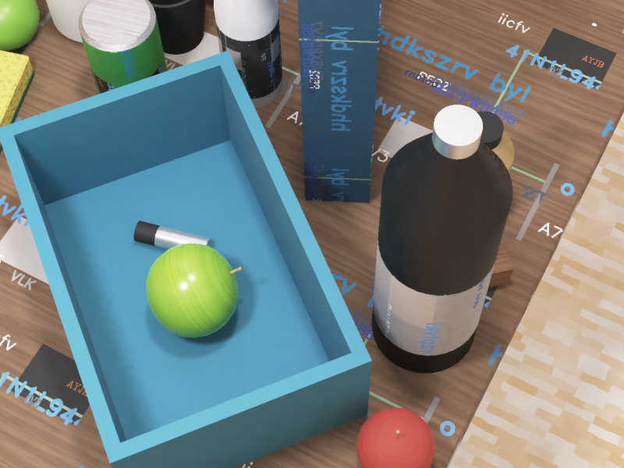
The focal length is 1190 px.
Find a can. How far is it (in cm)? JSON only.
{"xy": [121, 42], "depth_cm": 100.1}
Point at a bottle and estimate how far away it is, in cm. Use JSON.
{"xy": [437, 242], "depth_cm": 78.4}
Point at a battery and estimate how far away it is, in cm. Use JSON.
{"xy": [165, 236], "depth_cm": 103.0}
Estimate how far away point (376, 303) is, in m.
0.946
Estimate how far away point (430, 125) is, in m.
1.103
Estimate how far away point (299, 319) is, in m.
1.011
